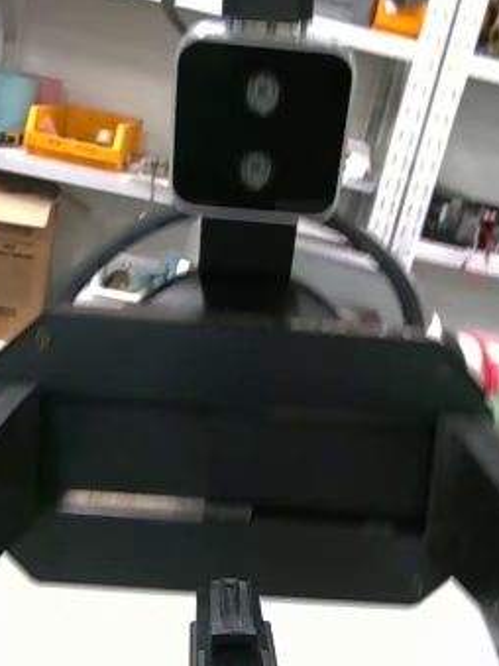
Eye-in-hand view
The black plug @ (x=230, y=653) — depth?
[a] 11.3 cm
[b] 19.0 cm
a

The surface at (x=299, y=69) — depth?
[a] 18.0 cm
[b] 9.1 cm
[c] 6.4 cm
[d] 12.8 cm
a

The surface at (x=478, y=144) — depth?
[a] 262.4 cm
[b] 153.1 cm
a

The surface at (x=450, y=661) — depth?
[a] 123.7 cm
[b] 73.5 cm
b

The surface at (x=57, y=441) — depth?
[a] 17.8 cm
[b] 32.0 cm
a

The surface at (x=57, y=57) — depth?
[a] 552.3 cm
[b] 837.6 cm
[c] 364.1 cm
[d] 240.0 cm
d

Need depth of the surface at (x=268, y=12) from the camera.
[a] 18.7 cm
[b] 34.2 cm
a

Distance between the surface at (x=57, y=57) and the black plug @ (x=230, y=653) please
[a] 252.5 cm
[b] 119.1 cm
a

